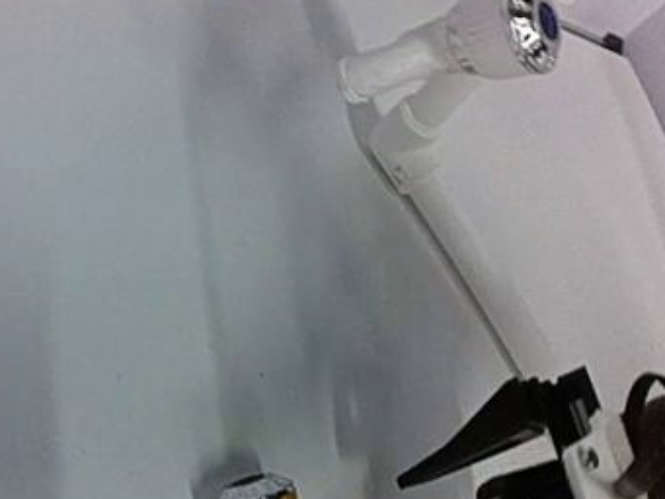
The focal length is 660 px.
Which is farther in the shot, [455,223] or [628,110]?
[628,110]

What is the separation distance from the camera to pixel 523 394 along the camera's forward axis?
26.5cm

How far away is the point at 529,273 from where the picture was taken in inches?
18.87

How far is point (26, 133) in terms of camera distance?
1.065 ft

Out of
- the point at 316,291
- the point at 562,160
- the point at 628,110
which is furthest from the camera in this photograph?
the point at 628,110

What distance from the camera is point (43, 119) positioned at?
33.4cm

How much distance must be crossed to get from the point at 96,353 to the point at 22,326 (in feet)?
0.123

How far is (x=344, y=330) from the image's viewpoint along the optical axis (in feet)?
1.221

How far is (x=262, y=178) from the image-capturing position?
15.35 inches

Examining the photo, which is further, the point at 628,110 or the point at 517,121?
the point at 628,110

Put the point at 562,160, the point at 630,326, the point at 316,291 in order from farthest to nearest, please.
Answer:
the point at 562,160 > the point at 630,326 > the point at 316,291

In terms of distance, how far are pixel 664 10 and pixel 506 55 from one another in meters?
0.680

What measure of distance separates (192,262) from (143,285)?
0.101 feet

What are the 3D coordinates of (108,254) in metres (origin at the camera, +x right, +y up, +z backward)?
(-0.112, -0.002, -0.319)

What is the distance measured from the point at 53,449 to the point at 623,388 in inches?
16.44

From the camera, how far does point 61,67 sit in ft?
1.164

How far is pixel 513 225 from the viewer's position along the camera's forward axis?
0.494 m

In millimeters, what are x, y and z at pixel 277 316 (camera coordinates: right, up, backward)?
(-29, -36, -354)

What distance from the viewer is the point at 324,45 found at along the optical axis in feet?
1.559

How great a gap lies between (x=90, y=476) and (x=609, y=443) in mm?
215

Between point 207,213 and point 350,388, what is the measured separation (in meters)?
0.123

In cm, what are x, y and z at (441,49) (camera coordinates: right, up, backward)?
(4.5, 7.9, -25.5)

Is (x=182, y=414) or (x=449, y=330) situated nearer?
(x=182, y=414)
